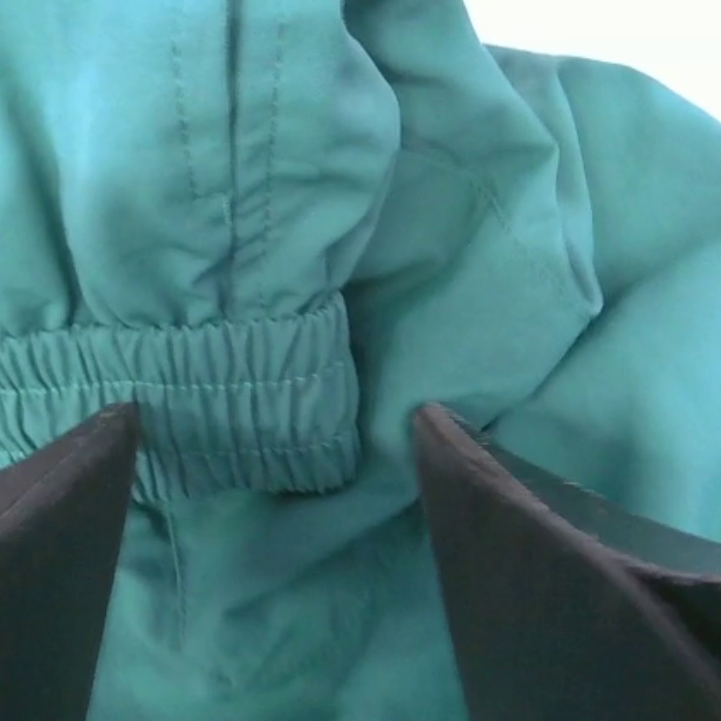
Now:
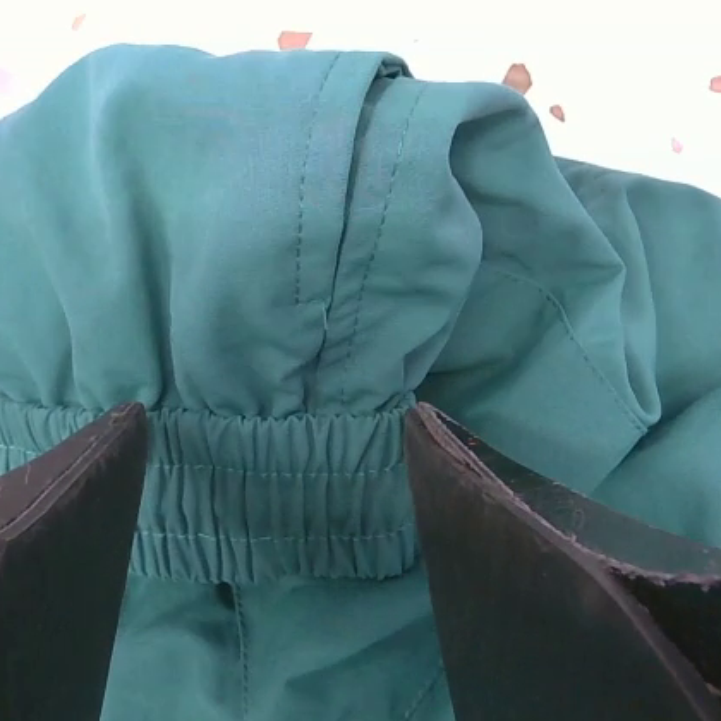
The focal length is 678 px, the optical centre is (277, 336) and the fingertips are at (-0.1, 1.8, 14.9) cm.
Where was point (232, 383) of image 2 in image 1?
[139, 292]
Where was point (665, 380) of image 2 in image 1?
[604, 267]
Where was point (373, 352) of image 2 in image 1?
[289, 249]
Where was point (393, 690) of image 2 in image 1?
[333, 604]
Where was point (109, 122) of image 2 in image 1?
out of view
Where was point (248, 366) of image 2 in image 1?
[152, 272]
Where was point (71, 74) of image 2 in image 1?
out of view
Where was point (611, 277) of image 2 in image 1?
[545, 159]
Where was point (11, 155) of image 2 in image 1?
out of view
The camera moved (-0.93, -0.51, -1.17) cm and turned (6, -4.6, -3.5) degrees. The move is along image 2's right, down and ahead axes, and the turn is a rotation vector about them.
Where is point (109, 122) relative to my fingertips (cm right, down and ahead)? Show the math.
Match in image 1: out of view, so can't triangulate
Estimated depth: about 13.8 cm
Right of the camera = (x - centre x) * depth / focal length = (109 - 277) * 13.8 / 678 = -3.4 cm
Down from the camera = (y - centre y) * depth / focal length = (122 - 336) * 13.8 / 678 = -4.4 cm
From the fingertips = (right, down, depth) - fingertips = (-3.4, -4.4, 13.8) - (-0.1, 1.8, 14.9) = (-3.3, -6.2, -1.1) cm
Between the fingers? no
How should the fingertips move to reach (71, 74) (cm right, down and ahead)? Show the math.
Match in image 1: out of view, so can't triangulate
Estimated depth: about 15.1 cm
Right of the camera = (x - centre x) * depth / focal length = (71 - 277) * 15.1 / 678 = -4.6 cm
Down from the camera = (y - centre y) * depth / focal length = (74 - 336) * 15.1 / 678 = -5.8 cm
From the fingertips = (right, down, depth) - fingertips = (-4.6, -5.8, 15.1) - (-0.1, 1.8, 14.9) = (-4.5, -7.6, 0.2) cm
Between the fingers? no
